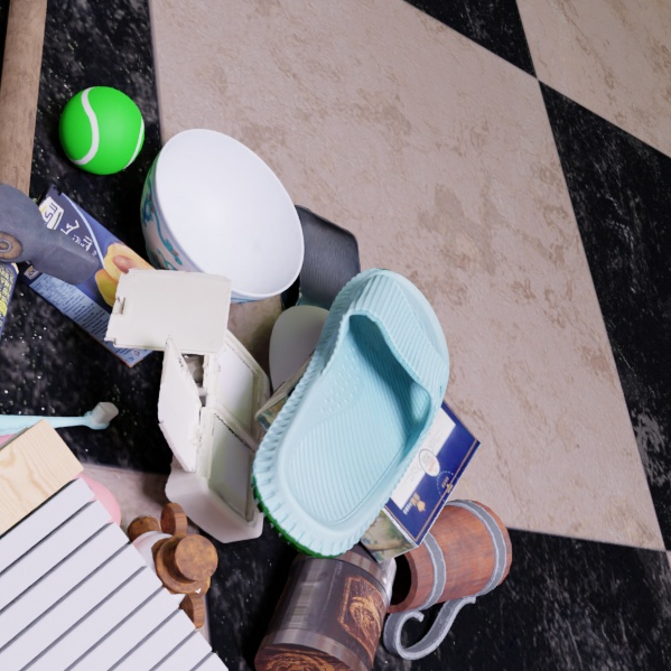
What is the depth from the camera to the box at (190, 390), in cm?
71.4
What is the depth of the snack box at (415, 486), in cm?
76.8
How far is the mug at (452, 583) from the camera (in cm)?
83.9
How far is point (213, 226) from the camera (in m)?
0.78
